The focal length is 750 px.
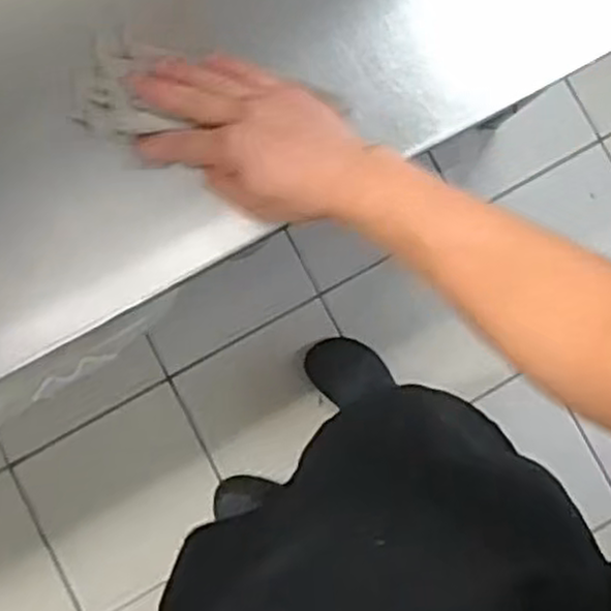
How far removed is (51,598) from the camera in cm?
147.8

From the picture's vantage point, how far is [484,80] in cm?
54.1

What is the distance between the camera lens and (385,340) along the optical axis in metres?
1.399

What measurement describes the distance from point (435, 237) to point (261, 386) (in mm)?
1036

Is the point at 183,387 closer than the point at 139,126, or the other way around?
the point at 139,126

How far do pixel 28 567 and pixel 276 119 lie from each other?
1.233 metres

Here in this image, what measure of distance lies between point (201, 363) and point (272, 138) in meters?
1.011

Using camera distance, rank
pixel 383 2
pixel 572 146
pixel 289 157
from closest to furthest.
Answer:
pixel 289 157 → pixel 383 2 → pixel 572 146

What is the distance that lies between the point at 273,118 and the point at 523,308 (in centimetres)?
20.5

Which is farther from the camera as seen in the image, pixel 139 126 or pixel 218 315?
pixel 218 315

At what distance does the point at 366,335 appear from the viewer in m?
1.407

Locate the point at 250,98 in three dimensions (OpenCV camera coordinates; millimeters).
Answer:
(-37, -141, 496)

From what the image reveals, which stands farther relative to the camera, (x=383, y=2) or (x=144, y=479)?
(x=144, y=479)

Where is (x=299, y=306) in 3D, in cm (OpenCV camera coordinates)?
(-0.7, -0.7, 142.7)

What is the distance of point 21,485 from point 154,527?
0.804 ft

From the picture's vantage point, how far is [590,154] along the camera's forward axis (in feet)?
4.555

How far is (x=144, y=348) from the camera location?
1.449 m

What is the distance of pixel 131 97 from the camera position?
20.55 inches

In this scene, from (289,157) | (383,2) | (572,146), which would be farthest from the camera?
(572,146)

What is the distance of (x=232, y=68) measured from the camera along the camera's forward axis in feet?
1.729

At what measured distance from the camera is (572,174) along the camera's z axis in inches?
55.05

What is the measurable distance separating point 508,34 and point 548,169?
2.911 feet

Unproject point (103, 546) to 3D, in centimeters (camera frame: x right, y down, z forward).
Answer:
(-34.5, 40.6, 147.8)
